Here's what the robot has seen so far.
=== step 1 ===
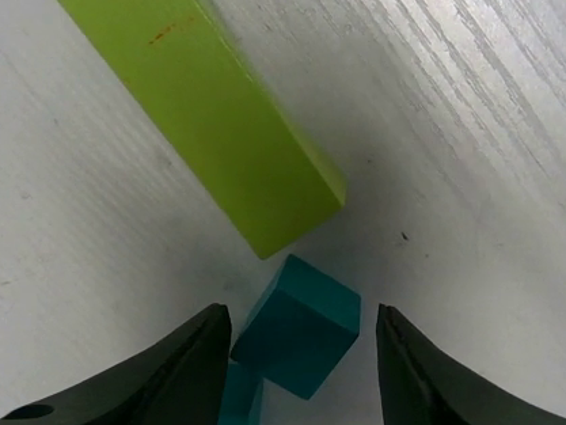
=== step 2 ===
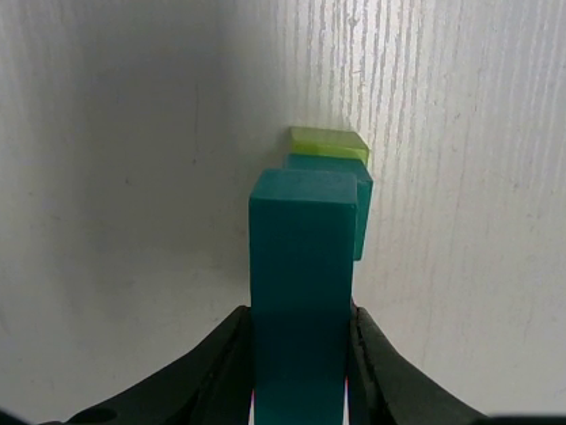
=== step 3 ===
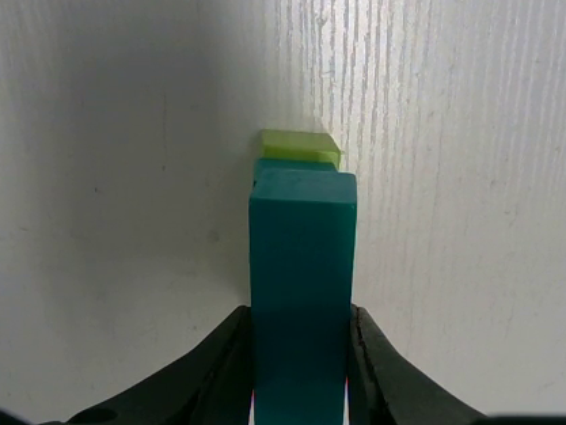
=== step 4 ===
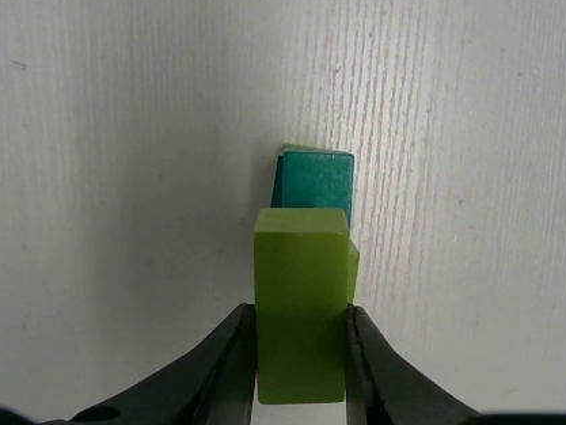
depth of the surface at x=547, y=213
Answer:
Its depth is about 26.2 centimetres.
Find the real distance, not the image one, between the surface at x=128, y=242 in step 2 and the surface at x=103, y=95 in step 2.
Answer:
Looks like 5.4 centimetres.
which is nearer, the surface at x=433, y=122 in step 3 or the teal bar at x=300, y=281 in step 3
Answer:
The teal bar at x=300, y=281 in step 3 is closer.
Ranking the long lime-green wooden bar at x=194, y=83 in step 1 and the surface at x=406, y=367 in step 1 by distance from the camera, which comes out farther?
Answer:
The long lime-green wooden bar at x=194, y=83 in step 1, I'd say.
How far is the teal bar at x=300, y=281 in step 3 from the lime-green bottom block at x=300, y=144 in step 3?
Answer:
I get 6.5 centimetres.
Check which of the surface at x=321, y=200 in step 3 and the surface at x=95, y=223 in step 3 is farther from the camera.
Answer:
Probably the surface at x=95, y=223 in step 3.
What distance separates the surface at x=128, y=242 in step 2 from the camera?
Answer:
The camera is 20.7 centimetres from the surface at x=128, y=242 in step 2.
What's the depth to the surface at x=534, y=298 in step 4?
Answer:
26.9 centimetres from the camera.
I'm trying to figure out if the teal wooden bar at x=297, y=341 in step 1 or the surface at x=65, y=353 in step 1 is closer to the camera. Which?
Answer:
The teal wooden bar at x=297, y=341 in step 1.
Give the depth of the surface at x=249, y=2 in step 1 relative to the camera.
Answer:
The camera is 13.8 centimetres from the surface at x=249, y=2 in step 1.
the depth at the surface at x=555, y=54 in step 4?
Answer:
Its depth is about 25.1 centimetres.
